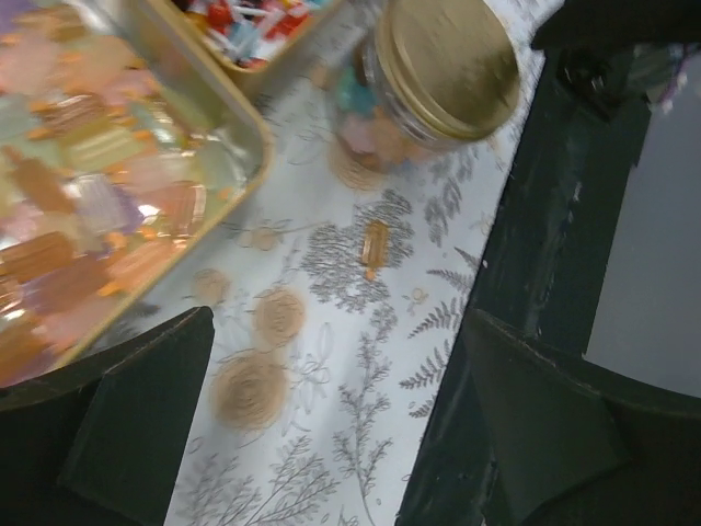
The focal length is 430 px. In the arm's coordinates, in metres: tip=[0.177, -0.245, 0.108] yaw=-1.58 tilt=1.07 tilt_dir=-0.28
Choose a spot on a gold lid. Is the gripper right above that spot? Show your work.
Gold lid: at (446, 57)
Going straight down, the gripper lands at: (267, 319)
Offset right in the image ≈ 0.062 m
Offset up in the image ≈ 0.123 m
Image right, in the arm's axes = (cos(yaw), sin(yaw)) = (cos(-1.58), sin(-1.58)) = (-0.009, -1.000)
Image up, in the arm's axes = (-sin(yaw), cos(yaw)) = (1.000, -0.009)
Move = offset right × image right + offset up × image up = 0.062 × (-0.009, -1.000) + 0.123 × (1.000, -0.009) = (0.122, -0.063) m
Target = tip + move = (0.177, -0.245) + (0.122, -0.063) = (0.299, -0.308) m
Length of the move = √(0.122² + (-0.063)²) = 0.137 m
Lined up (within 0.02 m)? 0.137 ≥ 0.02, so no
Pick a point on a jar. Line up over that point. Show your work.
Jar: at (427, 87)
Going straight down, the gripper lands at: (267, 319)
Offset right in the image ≈ 0.049 m
Offset up in the image ≈ 0.103 m
Image right, in the arm's axes = (cos(yaw), sin(yaw)) = (cos(-1.58), sin(-1.58)) = (-0.009, -1.000)
Image up, in the arm's axes = (-sin(yaw), cos(yaw)) = (1.000, -0.009)
Move = offset right × image right + offset up × image up = 0.049 × (-0.009, -1.000) + 0.103 × (1.000, -0.009) = (0.103, -0.050) m
Target = tip + move = (0.177, -0.245) + (0.103, -0.050) = (0.280, -0.295) m
Length of the move = √(0.103² + (-0.050)²) = 0.114 m
Lined up to begin with (within 0.02 m)? 0.114 ≥ 0.02, so no
